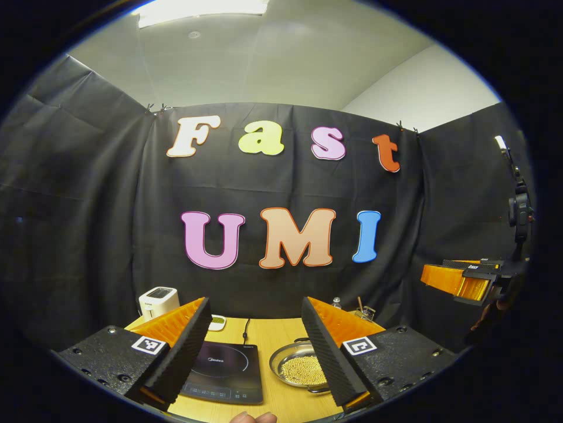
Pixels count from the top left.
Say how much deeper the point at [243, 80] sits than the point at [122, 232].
636mm.
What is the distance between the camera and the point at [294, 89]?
1391mm.
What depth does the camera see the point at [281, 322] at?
734mm.
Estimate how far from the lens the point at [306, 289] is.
812mm.
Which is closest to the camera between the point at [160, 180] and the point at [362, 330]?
The point at [362, 330].
